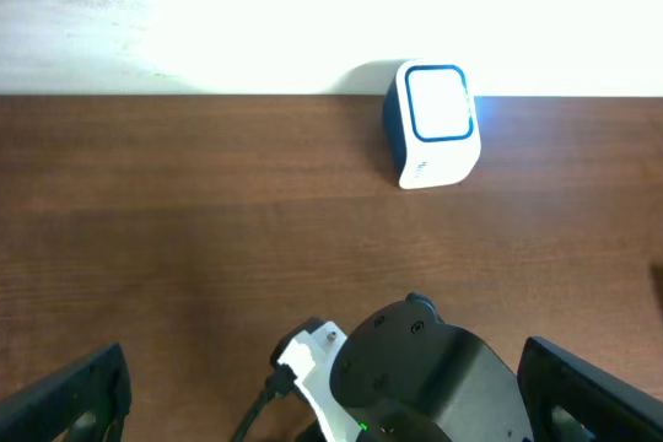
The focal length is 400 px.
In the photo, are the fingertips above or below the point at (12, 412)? above
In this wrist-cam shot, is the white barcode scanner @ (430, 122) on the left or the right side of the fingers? right
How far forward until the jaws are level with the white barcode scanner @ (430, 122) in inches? approx. 14.7 inches
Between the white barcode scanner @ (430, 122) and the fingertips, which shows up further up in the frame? the white barcode scanner @ (430, 122)
